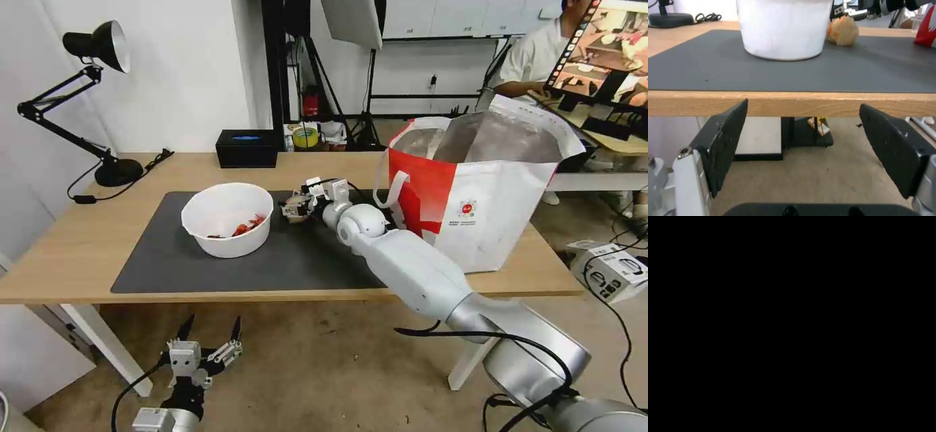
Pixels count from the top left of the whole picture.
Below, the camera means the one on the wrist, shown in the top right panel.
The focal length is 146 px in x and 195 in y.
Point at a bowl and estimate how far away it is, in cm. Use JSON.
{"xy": [783, 28], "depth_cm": 26.5}
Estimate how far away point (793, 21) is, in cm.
26.2
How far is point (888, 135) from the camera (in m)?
0.094
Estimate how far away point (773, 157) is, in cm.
114.8
